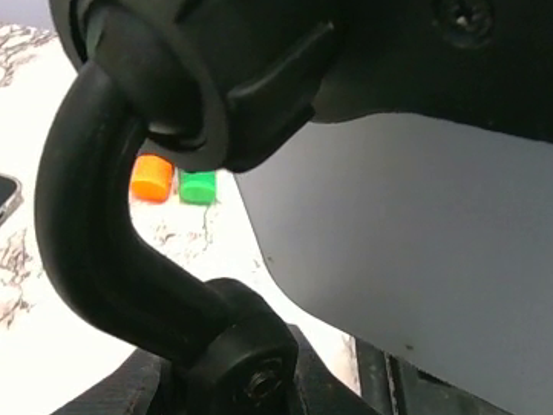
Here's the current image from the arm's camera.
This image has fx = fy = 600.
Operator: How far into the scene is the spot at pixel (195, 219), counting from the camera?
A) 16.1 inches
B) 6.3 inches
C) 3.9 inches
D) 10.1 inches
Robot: A
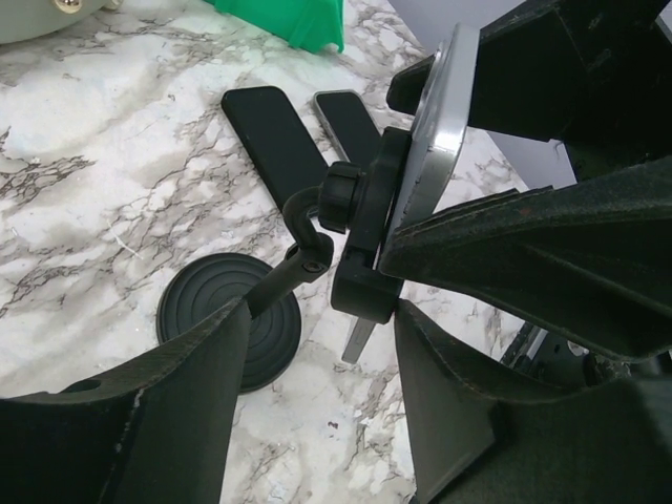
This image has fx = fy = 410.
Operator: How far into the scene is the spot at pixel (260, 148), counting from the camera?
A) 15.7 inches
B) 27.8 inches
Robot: A
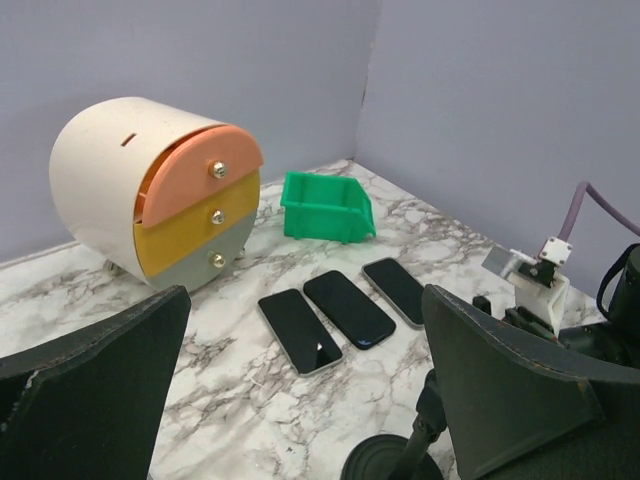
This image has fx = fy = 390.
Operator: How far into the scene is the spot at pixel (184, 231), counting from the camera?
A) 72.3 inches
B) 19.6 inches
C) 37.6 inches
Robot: B
